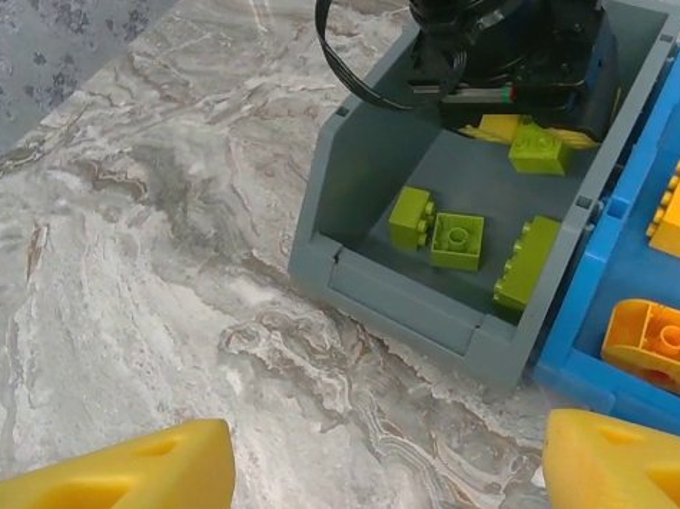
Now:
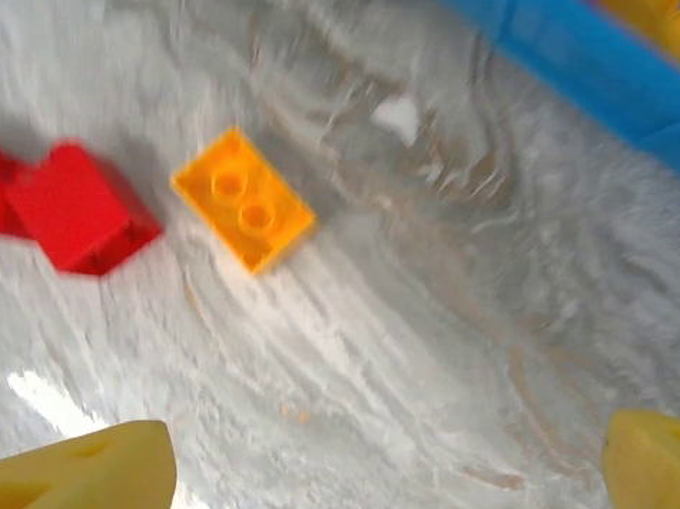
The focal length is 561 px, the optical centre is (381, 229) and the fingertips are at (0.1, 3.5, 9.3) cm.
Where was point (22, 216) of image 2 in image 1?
out of view
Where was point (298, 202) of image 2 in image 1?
out of view
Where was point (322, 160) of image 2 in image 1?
out of view
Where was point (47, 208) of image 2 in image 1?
out of view
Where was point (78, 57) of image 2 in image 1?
[307, 466]
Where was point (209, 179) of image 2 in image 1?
out of view
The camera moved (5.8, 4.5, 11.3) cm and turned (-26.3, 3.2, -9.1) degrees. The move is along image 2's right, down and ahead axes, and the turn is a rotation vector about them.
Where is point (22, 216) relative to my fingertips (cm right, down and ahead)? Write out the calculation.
Match in image 1: out of view, so can't triangulate
Estimated depth ≈ 19.5 cm
Right of the camera = (x - centre x) · depth / focal length = (22 - 381) · 19.5 / 561 = -12.5 cm
Down from the camera = (y - centre y) · depth / focal length = (216 - 229) · 19.5 / 561 = -0.5 cm
From the fingertips = (right, down, depth) - fingertips = (-12.5, -0.5, 19.5) - (0.1, 3.5, 9.3) = (-12.6, -4.0, 10.2) cm
Would the fingertips close on that exact spot? no
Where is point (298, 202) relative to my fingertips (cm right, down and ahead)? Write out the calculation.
Match in image 1: out of view, so can't triangulate
Estimated depth ≈ 20.7 cm
Right of the camera = (x - centre x) · depth / focal length = (298 - 381) · 20.7 / 561 = -3.1 cm
Down from the camera = (y - centre y) · depth / focal length = (202 - 229) · 20.7 / 561 = -1.0 cm
From the fingertips = (right, down, depth) - fingertips = (-3.1, -1.0, 20.7) - (0.1, 3.5, 9.3) = (-3.2, -4.5, 11.4) cm
Would the fingertips close on that exact spot? no
